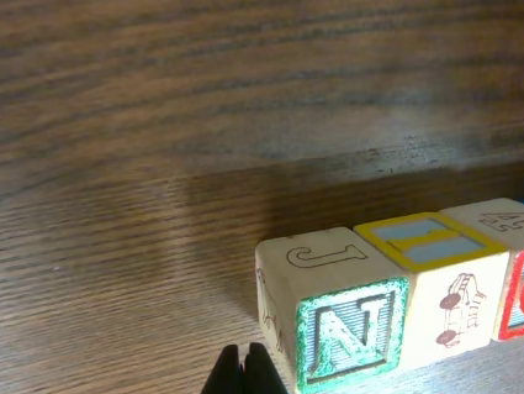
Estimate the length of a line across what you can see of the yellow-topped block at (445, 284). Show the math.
Real span ≈ 4.2 cm
Opposite edges: (422, 212), (467, 349)
Span in the image = √((467 - 422)² + (349 - 212)²) = 144 px
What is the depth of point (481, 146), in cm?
12.5
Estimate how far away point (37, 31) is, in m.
0.083
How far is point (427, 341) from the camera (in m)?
0.106
